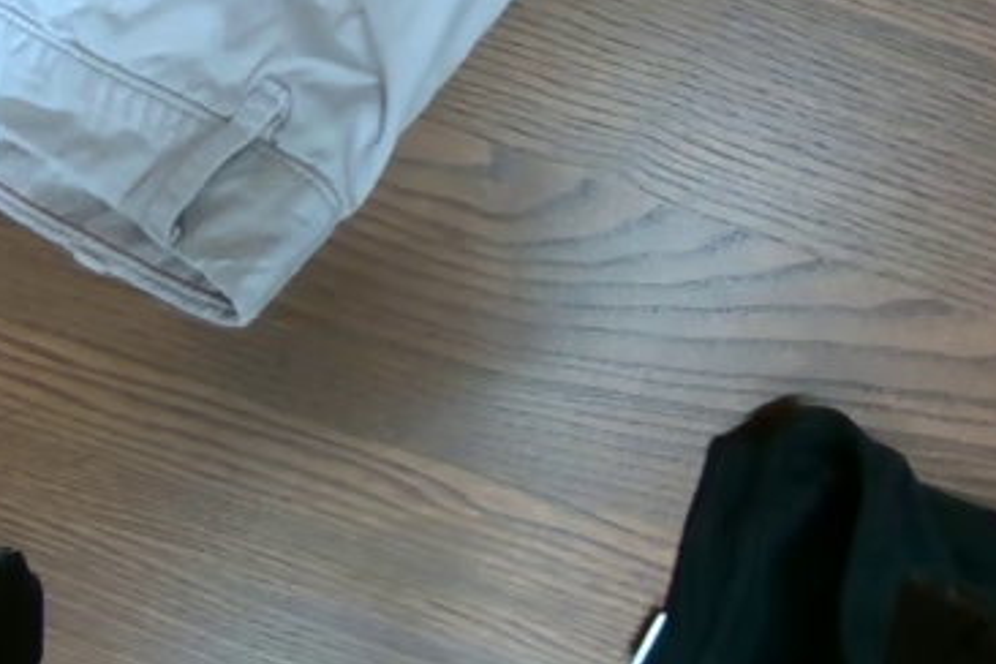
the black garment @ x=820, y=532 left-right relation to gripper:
Right.
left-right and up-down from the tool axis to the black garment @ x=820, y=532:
0.14 m right, 0.16 m down.
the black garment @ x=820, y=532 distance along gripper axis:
0.19 m.
